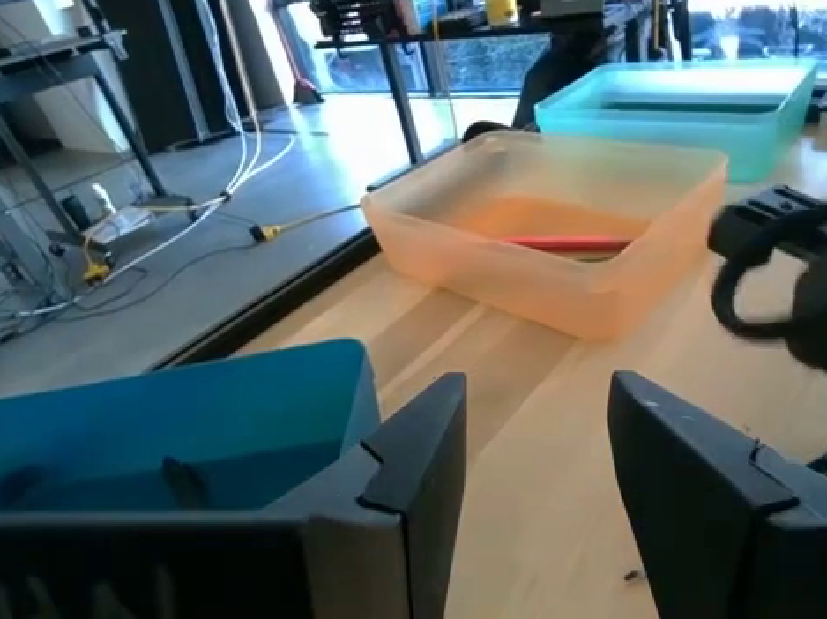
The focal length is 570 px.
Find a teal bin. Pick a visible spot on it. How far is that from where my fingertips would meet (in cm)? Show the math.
Where the fingertips would meet: at (536, 407), depth ≈ 11.0 cm
Teal bin: at (746, 92), depth ≈ 64.5 cm
Ahead = object depth − fingertip depth = 64.5 − 11.0 = 53.5 cm
Right of the fingertips ≈ 28.9 cm
Down from the fingertips ≈ -26.4 cm
Straight-line distance = √(ahead² + right² + down²) = √(53.5² + 28.9² + (-26.4)²) = 66.3 cm
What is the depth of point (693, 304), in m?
0.403
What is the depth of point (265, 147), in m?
4.361
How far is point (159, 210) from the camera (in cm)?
338.4
